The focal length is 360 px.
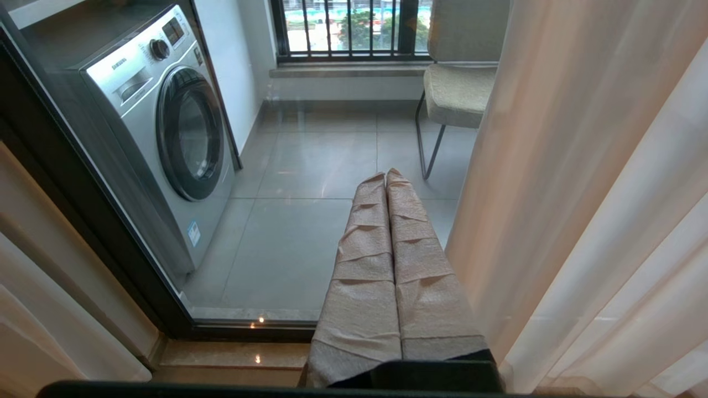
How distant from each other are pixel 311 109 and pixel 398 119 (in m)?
0.465

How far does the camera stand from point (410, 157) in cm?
166.7

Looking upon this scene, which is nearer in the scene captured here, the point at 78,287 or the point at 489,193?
the point at 489,193

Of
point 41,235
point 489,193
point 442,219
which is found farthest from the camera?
point 442,219

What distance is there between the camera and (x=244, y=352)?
108.9 centimetres

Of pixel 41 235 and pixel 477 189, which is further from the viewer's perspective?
pixel 41 235

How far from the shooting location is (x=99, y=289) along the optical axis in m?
0.835

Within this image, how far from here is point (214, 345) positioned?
1107 mm

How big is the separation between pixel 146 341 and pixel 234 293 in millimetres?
294

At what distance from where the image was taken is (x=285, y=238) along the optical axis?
138.0cm

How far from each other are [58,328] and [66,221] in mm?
211

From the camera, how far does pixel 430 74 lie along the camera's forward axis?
1520 mm

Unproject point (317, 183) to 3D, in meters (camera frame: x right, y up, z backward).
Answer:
(-0.169, 0.103, -1.569)

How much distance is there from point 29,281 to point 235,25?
1.303 m

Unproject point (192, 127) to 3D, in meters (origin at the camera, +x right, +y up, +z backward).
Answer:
(-0.530, 0.260, -1.169)

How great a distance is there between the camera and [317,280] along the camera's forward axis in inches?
49.47

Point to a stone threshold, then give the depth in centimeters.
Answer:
(232, 354), 108.6 centimeters

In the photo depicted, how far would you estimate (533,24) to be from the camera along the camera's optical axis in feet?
1.071
